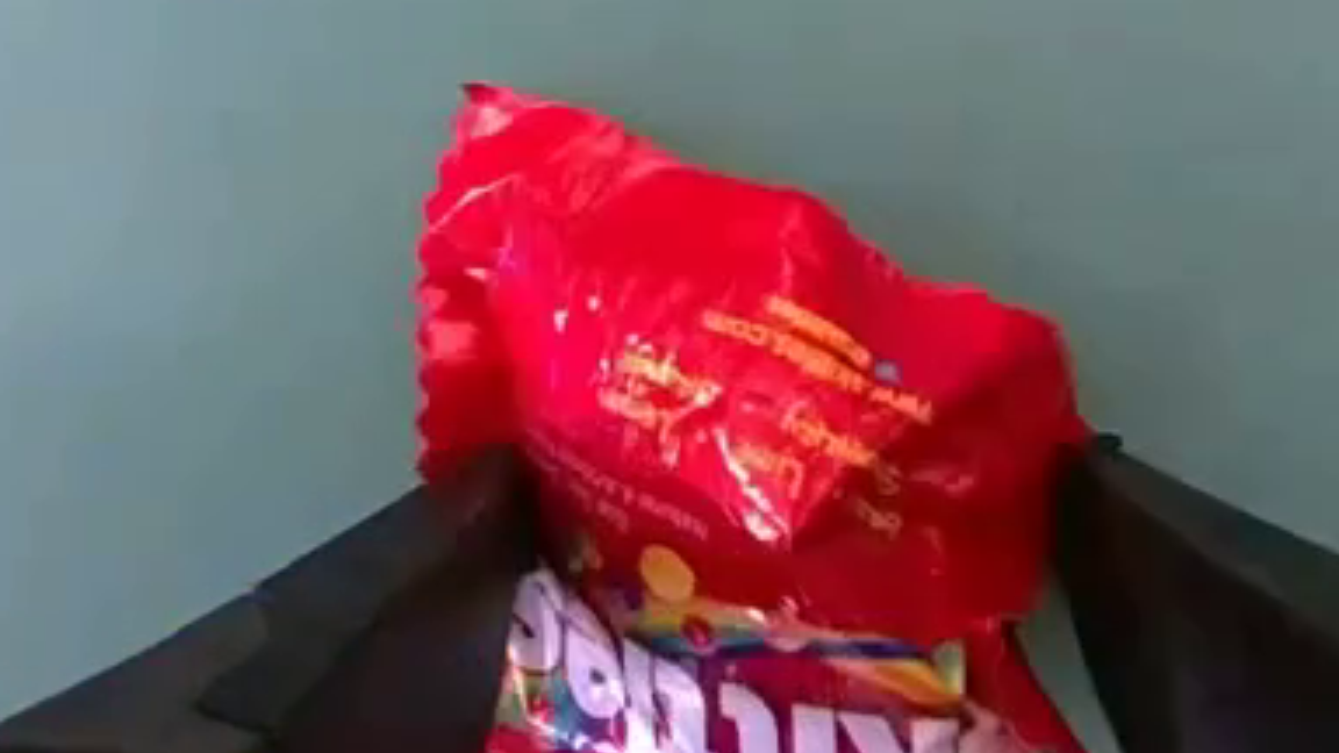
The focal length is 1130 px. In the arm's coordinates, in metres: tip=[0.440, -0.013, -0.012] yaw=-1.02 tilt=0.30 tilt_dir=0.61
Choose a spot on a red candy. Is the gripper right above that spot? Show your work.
Red candy: pixel (751, 416)
Where the gripper would land: (794, 498)
Gap right in the image ≈ -0.005 m
Gap up in the image ≈ 0.011 m
Image right, in the arm's axes = (cos(yaw), sin(yaw)) = (cos(-1.02), sin(-1.02)) = (0.523, -0.852)
Image up, in the arm's axes = (-sin(yaw), cos(yaw)) = (0.852, 0.523)
Move = gap right * image right + gap up * image up = -0.005 * (0.523, -0.852) + 0.011 * (0.852, 0.523) = (0.007, 0.010) m
Target = tip + move = (0.440, -0.013) + (0.007, 0.010) = (0.447, -0.003) m
Length of the move = sqrt(0.007^2 + 0.010^2) = 0.012 m
Lined up (within 0.02 m)? 0.012 < 0.02, so yes
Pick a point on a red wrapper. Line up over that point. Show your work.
Red wrapper: pixel (559, 531)
Where the gripper would land: (794, 498)
Gap right in the image ≈ -0.020 m
Gap up in the image ≈ 0.000 m
Image right, in the arm's axes = (cos(yaw), sin(yaw)) = (cos(-1.02), sin(-1.02)) = (0.523, -0.852)
Image up, in the arm's axes = (-sin(yaw), cos(yaw)) = (0.852, 0.523)
Move = gap right * image right + gap up * image up = -0.020 * (0.523, -0.852) + 0.000 * (0.852, 0.523) = (-0.010, 0.017) m
Target = tip + move = (0.440, -0.013) + (-0.010, 0.017) = (0.430, 0.004) m
Length of the move = sqrt((-0.010)^2 + 0.017^2) = 0.01972 m
Lined up before moving (within 0.02 m)? 0.01972 < 0.02, so yes
